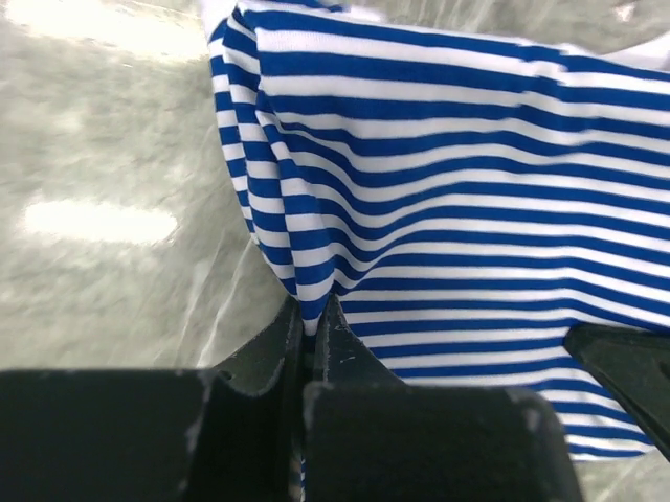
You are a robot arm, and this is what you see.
Point (531, 385) is at a depth of 190 mm.
In this photo, of point (41, 134) and point (230, 375), the more distant one is point (41, 134).
Point (19, 292) lies at roughly 147 mm from the camera.
As the crow flies, point (306, 283) to point (531, 385) is 131 mm.
